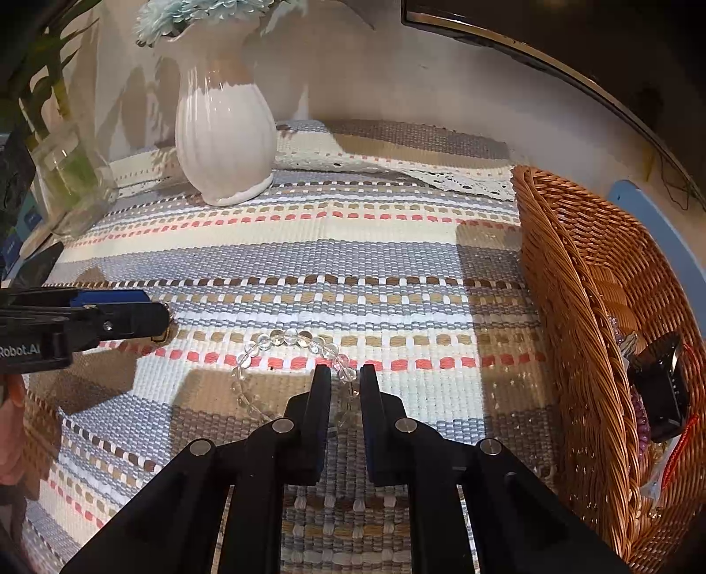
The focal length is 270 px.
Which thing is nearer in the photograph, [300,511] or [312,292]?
[300,511]

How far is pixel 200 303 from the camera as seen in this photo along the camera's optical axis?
158 millimetres

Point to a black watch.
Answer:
[662, 389]

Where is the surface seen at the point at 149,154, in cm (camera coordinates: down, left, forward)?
(-20.5, 27.5, 26.2)

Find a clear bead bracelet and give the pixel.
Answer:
[283, 345]

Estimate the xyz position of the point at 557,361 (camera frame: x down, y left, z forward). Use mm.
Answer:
(33, -116, 115)

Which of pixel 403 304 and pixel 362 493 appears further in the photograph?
pixel 403 304

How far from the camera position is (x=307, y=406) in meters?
0.091

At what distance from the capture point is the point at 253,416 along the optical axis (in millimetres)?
118

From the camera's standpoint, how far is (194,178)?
19.4 centimetres

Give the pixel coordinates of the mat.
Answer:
[353, 247]

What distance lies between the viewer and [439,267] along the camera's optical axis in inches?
6.88

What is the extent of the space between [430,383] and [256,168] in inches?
8.42

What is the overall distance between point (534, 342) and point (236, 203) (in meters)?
0.262

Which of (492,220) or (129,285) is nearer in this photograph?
(129,285)

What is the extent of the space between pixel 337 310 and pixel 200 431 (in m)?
0.101

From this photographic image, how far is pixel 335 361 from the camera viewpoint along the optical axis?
0.136 meters

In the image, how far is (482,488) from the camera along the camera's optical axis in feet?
0.175

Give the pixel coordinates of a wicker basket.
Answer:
(569, 309)

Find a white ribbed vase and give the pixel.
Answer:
(225, 133)

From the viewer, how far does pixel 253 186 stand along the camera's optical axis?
22.2 centimetres

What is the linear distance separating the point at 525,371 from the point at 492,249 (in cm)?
10.2
